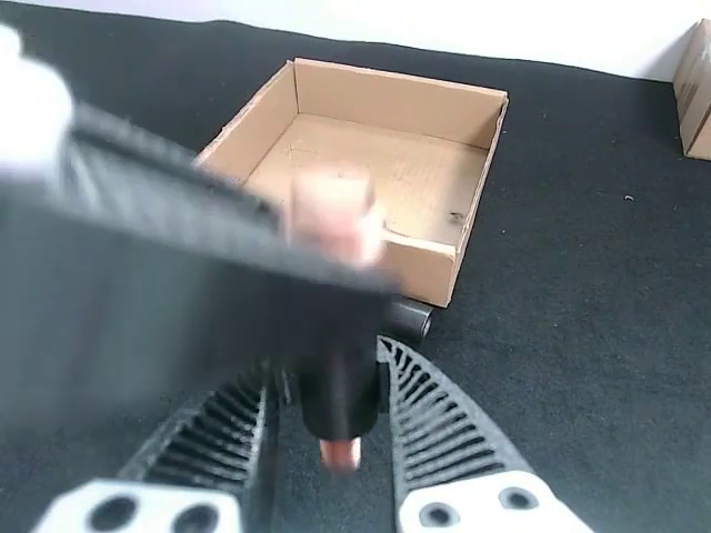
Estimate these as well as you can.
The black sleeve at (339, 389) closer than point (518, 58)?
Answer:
yes
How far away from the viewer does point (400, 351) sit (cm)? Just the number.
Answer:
12.1
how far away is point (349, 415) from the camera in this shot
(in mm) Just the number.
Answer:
121
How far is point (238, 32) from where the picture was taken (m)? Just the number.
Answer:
0.511
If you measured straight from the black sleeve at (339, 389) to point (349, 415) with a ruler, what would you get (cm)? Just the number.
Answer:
0.9
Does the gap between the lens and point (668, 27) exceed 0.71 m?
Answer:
no
